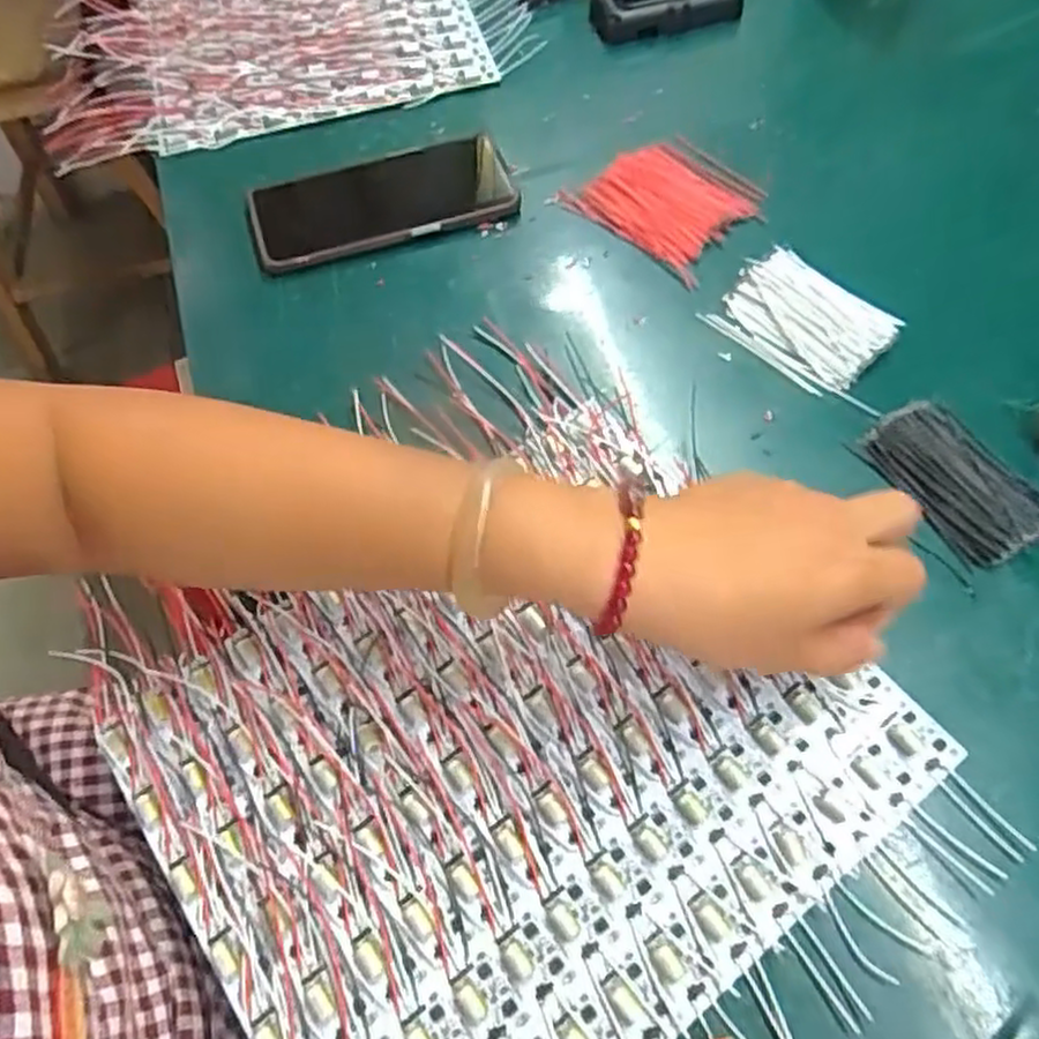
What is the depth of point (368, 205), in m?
0.53
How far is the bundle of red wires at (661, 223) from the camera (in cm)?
51.9
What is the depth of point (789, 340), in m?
0.46
